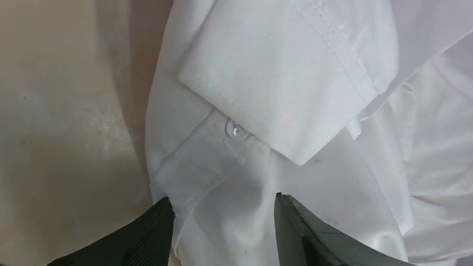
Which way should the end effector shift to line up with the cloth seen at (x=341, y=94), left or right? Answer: Right
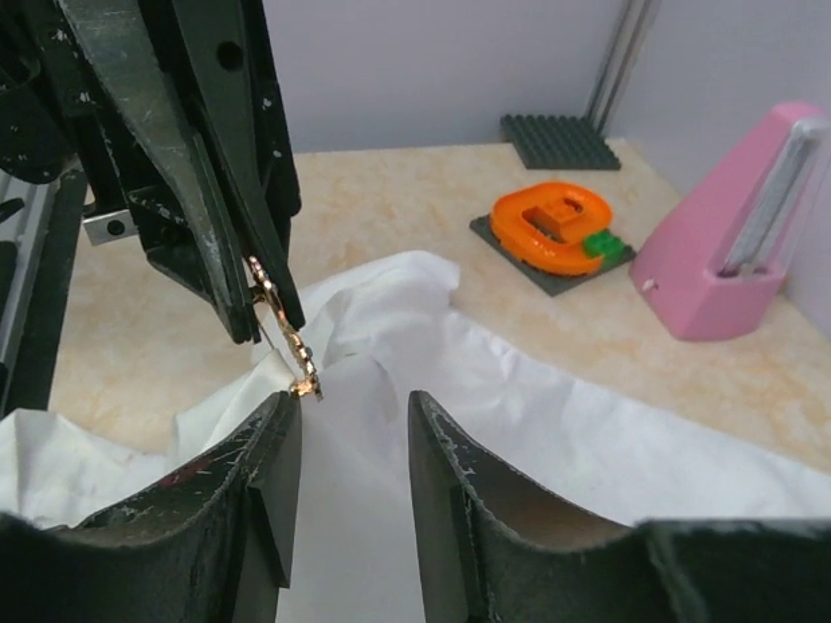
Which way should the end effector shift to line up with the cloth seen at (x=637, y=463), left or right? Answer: Right
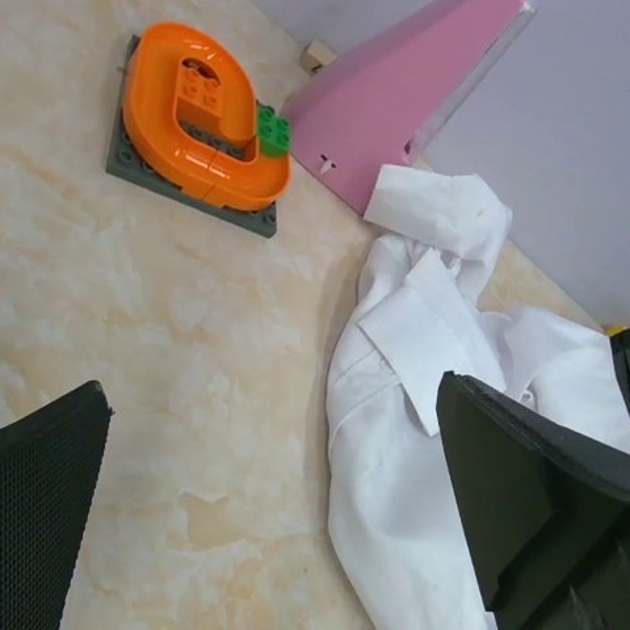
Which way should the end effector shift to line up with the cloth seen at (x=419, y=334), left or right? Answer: Right
